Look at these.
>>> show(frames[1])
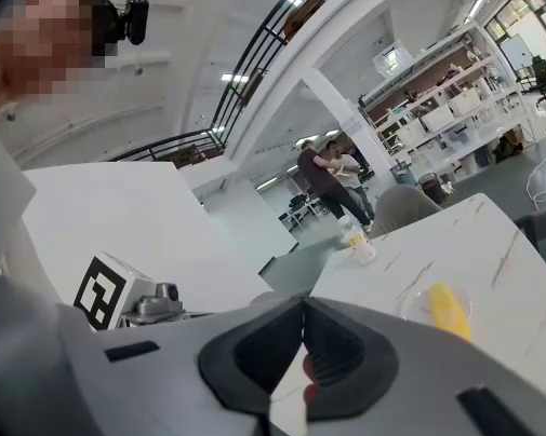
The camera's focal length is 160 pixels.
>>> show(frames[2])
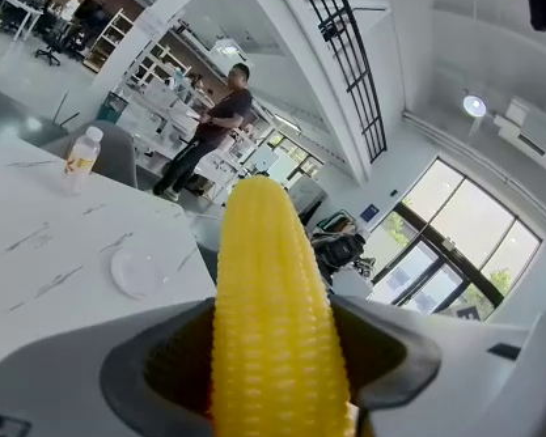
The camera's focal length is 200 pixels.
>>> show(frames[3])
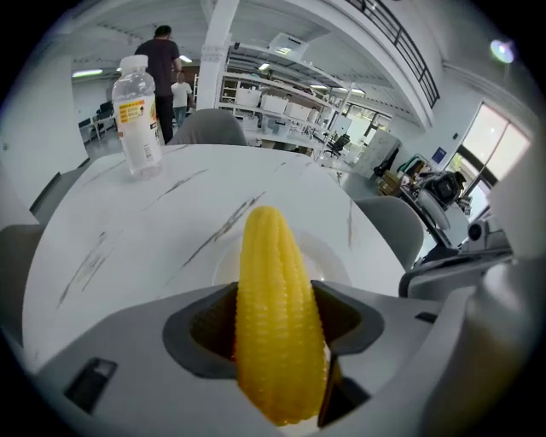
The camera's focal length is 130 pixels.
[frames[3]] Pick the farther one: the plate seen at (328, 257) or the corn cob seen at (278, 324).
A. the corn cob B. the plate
B
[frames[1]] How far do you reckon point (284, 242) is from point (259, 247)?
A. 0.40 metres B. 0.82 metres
B
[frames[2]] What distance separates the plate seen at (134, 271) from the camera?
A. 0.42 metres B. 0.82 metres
A
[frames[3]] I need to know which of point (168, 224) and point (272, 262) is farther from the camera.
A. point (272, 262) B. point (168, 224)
B
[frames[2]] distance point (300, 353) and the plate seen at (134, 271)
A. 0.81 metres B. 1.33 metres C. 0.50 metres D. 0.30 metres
C
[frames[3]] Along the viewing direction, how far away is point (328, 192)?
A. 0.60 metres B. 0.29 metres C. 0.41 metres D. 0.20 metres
B
